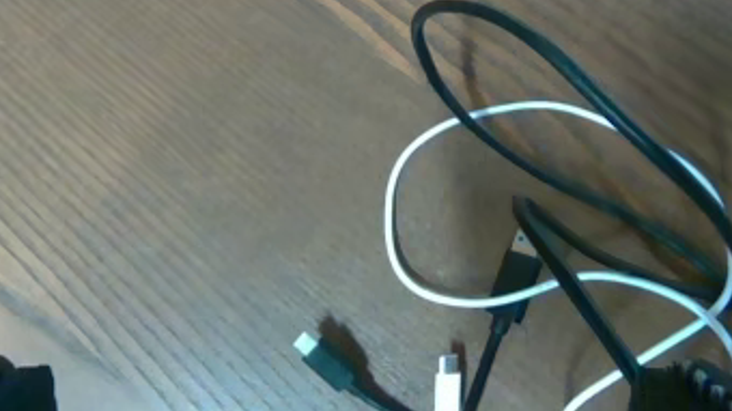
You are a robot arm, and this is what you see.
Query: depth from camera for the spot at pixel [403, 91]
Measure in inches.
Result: It's about 12.5 in away.
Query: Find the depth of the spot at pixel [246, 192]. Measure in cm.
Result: That's 31.4 cm.
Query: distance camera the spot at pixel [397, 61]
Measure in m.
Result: The spot at pixel [397, 61] sits about 0.321 m away.
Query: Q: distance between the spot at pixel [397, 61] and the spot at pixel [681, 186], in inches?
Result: ~5.3 in
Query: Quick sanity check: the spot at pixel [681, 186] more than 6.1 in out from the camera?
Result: Yes.
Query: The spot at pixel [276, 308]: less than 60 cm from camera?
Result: Yes.
